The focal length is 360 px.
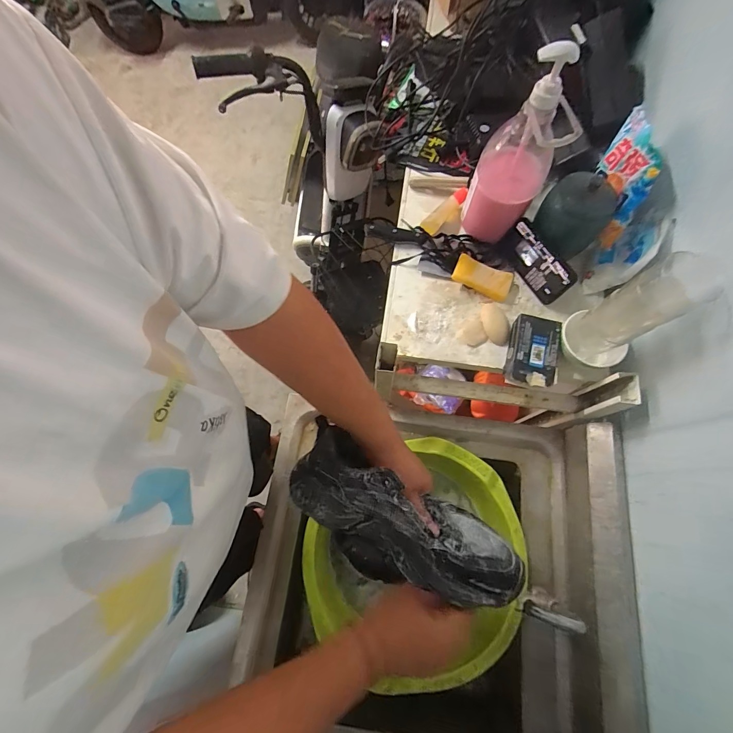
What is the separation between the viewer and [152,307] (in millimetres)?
254

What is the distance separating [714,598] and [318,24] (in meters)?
2.846

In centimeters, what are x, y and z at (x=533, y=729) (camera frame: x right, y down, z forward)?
(25.9, 56.3, 55.9)

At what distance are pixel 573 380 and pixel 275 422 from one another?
1192 millimetres

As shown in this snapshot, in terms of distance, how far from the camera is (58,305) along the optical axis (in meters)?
0.186

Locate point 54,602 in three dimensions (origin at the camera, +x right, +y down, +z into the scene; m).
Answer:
(-0.172, 0.130, 0.199)

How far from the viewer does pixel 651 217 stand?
58.2 centimetres

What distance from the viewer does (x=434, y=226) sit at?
2.259 feet

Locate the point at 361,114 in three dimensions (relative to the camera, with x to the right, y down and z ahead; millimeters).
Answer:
(-13, -623, 889)

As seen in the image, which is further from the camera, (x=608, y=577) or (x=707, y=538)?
(x=608, y=577)

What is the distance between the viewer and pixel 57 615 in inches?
7.91

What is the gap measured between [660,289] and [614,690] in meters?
0.540

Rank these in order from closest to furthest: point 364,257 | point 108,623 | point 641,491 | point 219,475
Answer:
point 108,623 < point 219,475 < point 641,491 < point 364,257

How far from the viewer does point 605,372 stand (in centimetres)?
57.7

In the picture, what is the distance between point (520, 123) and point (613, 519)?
2.010 ft

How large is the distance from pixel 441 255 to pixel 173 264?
53.5 cm

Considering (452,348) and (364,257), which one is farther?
(364,257)

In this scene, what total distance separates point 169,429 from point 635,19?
0.912 m

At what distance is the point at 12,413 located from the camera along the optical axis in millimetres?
171

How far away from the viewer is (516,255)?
66.5 centimetres

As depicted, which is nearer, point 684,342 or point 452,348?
point 684,342

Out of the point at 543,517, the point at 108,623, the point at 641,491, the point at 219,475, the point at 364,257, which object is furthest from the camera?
the point at 364,257

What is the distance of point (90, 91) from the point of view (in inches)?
8.18
